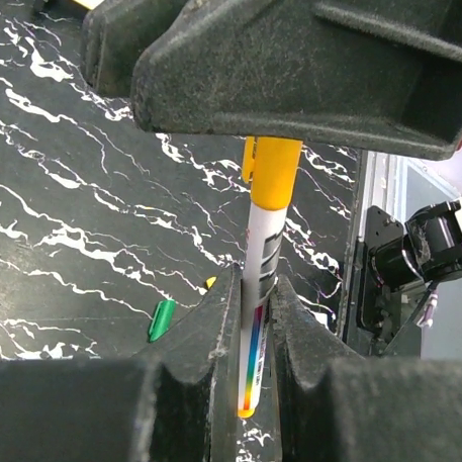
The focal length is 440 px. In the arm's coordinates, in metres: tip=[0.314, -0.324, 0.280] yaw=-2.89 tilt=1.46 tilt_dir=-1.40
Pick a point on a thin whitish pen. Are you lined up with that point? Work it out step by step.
Thin whitish pen: at (260, 273)
Where the gripper would land if lowered vertically: (69, 399)
Offset right in the picture: about -0.011 m (measured in the arm's xy plane; from this camera angle, the point appears right of the landing spot)
Offset up in the picture: about -0.008 m (measured in the arm's xy plane; from this camera angle, the point appears above the landing spot)
Picture right, in the arm's axes = (cos(yaw), sin(yaw)) = (cos(-2.89), sin(-2.89)) = (-0.969, -0.249)
Picture up, in the arm's axes = (-sin(yaw), cos(yaw)) = (0.249, -0.969)
Move = offset right * picture right + offset up * picture up = -0.011 * (-0.969, -0.249) + (-0.008) * (0.249, -0.969) = (0.009, 0.010) m
Goal = tip + move = (0.314, -0.324) + (0.009, 0.010) = (0.323, -0.314) m
Distance to move = sqrt(0.009^2 + 0.010^2) = 0.013 m
Lined up (within 0.02 m)? 0.013 < 0.02, so yes
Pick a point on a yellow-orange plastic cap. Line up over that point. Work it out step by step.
Yellow-orange plastic cap: at (275, 172)
Where the gripper would land if lowered vertically: (69, 399)
Offset right in the picture: about -0.023 m (measured in the arm's xy plane; from this camera angle, the point appears right of the landing spot)
Offset up in the picture: about 0.007 m
Picture right, in the arm's axes = (cos(yaw), sin(yaw)) = (cos(-2.89), sin(-2.89)) = (-0.969, -0.249)
Picture up, in the arm's axes = (-sin(yaw), cos(yaw)) = (0.249, -0.969)
Move = offset right * picture right + offset up * picture up = -0.023 * (-0.969, -0.249) + 0.007 * (0.249, -0.969) = (0.024, -0.001) m
Goal = tip + move = (0.314, -0.324) + (0.024, -0.001) = (0.338, -0.325) m
Distance to move = sqrt(0.024^2 + (-0.001)^2) = 0.024 m
Lined up before moving (within 0.02 m)? 0.024 >= 0.02, so no
